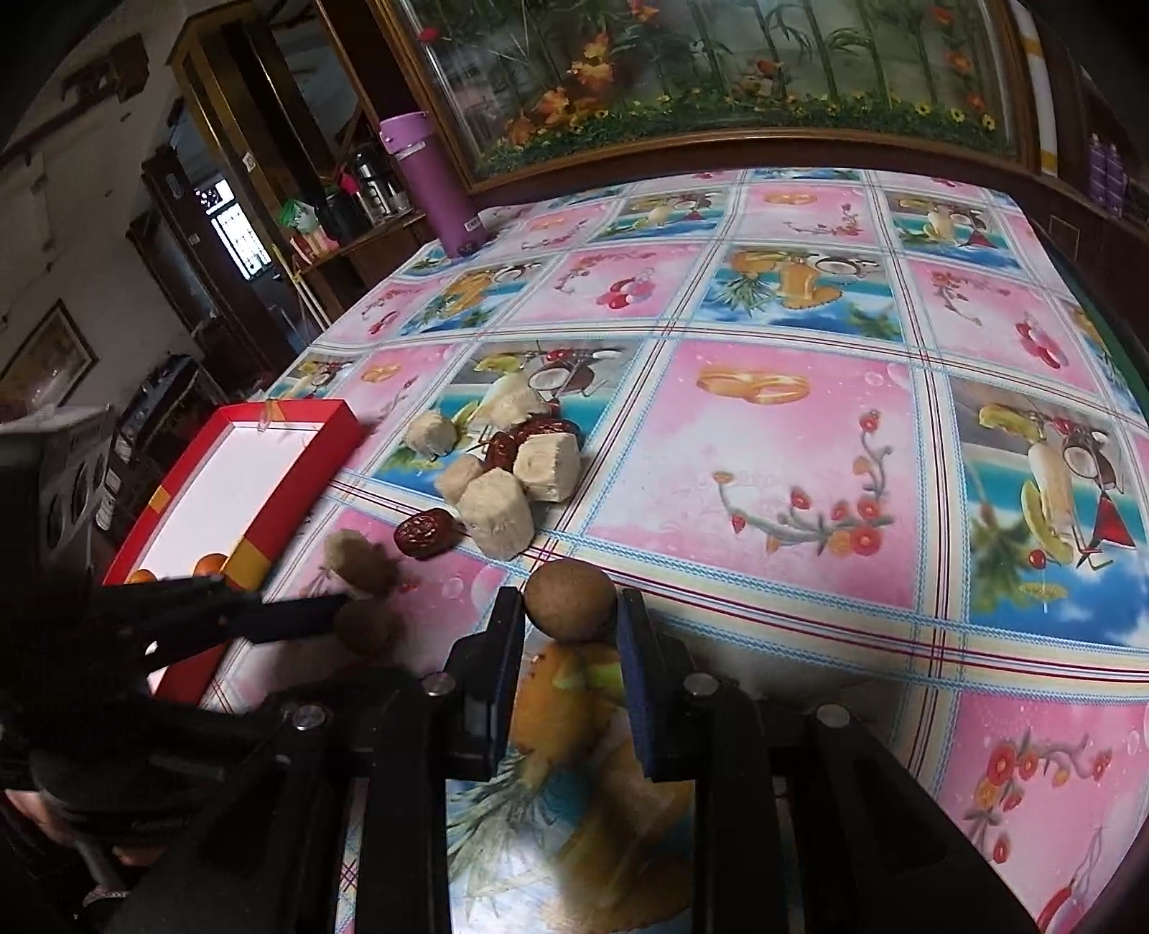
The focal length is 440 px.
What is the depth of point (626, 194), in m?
0.442
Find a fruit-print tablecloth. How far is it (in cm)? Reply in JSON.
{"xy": [791, 403], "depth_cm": 17.3}
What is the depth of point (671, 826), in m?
0.091
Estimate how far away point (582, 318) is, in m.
0.277
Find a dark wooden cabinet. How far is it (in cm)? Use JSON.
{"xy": [719, 148], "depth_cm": 83.8}
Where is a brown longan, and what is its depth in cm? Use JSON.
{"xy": [569, 600], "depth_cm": 11.2}
